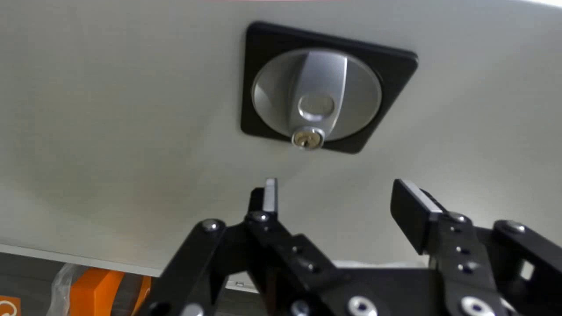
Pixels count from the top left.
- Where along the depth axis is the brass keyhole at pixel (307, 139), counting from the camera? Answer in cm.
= 20.3
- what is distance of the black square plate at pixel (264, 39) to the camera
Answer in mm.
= 170
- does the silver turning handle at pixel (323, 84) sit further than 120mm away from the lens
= Yes.
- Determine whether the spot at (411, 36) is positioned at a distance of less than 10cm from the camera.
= No.
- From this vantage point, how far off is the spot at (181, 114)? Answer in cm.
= 22.6
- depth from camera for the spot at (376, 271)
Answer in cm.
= 9.1
